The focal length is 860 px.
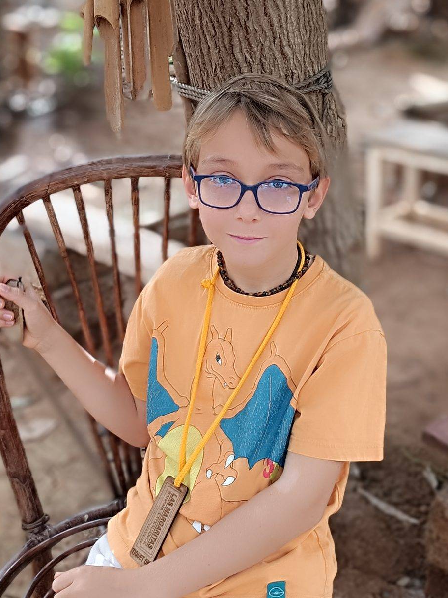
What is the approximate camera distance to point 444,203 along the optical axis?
4.78 m

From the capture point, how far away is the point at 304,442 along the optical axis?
125 centimetres

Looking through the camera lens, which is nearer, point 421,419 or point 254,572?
point 254,572

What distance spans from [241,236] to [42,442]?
5.95 ft

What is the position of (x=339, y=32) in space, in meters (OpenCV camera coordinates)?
(1.11, -2.56, 8.02)

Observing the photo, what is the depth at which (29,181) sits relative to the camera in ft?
4.99

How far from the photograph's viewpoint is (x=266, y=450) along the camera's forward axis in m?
1.32

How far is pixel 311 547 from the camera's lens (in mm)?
1350

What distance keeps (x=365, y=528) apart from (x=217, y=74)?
1.21 m

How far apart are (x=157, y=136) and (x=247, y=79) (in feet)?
6.78

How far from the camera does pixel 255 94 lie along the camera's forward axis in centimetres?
119

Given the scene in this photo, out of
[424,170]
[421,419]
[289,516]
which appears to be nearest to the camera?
[289,516]

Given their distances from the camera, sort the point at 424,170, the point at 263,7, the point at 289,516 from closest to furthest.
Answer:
the point at 289,516, the point at 263,7, the point at 424,170

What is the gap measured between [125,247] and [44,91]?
4429 millimetres

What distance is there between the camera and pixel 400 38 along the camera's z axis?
7.54 meters

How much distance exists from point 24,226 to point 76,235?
0.65 meters

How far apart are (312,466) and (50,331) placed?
1.50ft

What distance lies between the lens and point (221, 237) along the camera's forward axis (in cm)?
125

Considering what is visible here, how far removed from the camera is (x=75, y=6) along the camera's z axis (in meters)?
9.35

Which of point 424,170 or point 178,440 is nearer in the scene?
point 178,440

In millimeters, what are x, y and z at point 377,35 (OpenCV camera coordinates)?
(1381, -2360, 7503)

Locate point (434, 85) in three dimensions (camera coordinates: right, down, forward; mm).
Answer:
(1725, -1753, 6916)
